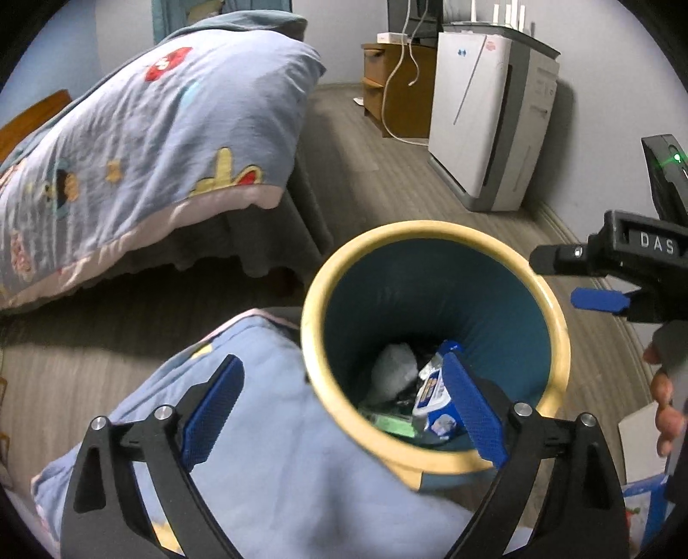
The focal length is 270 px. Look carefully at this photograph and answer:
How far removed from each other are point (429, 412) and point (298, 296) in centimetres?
36.1

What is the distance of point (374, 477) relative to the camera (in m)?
0.16

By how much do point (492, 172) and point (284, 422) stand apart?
2.629ft

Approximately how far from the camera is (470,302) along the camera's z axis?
335 mm

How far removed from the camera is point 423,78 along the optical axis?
0.89m

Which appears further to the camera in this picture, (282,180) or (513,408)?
(282,180)

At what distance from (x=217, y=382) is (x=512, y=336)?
31.8 cm

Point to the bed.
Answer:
(129, 151)

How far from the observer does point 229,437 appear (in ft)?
0.58

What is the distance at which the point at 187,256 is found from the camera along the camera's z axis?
1.292 ft

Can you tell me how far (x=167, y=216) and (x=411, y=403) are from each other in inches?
16.04

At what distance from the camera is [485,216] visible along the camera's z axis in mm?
745

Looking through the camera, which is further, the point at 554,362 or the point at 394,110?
the point at 394,110

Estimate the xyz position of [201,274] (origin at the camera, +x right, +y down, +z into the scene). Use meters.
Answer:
(-0.362, -0.024, 0.601)

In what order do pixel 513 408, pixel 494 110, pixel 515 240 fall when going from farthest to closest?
pixel 515 240 → pixel 494 110 → pixel 513 408

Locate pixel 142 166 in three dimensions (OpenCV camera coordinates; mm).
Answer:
(-256, -149, 239)

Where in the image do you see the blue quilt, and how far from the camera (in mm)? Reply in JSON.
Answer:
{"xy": [267, 452], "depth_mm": 172}

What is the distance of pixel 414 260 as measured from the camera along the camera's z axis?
31.1 cm

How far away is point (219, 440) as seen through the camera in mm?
175
